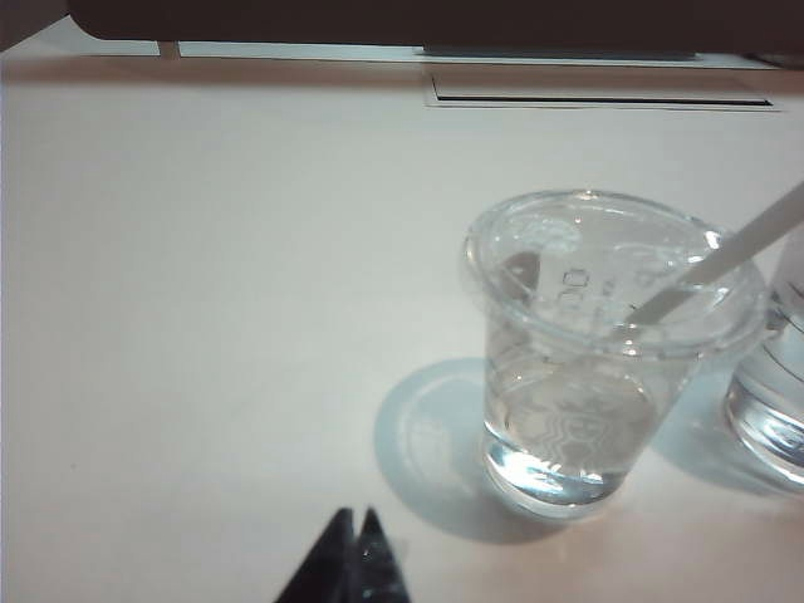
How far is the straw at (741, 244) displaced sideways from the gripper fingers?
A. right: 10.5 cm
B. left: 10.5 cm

A.

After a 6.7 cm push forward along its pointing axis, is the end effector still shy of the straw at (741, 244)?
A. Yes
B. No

A.

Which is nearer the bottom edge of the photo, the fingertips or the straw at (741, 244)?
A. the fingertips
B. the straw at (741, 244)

A.

